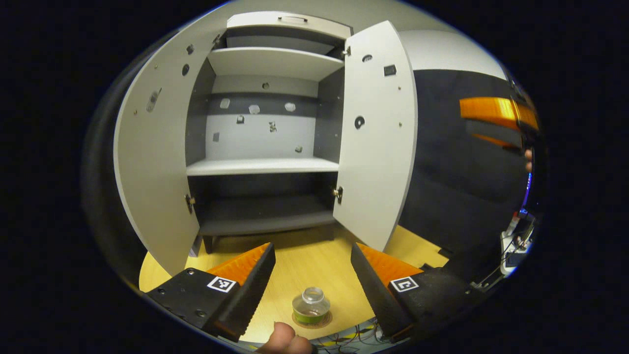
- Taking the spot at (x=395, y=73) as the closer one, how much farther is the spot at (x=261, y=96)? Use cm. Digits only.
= 32
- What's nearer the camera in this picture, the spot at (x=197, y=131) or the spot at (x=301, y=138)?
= spot at (x=197, y=131)
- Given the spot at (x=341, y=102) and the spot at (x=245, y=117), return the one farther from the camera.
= spot at (x=245, y=117)
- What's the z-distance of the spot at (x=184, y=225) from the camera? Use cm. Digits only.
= 25
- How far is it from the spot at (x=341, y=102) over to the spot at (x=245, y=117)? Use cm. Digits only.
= 38
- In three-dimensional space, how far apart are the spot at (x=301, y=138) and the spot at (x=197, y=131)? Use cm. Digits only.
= 44
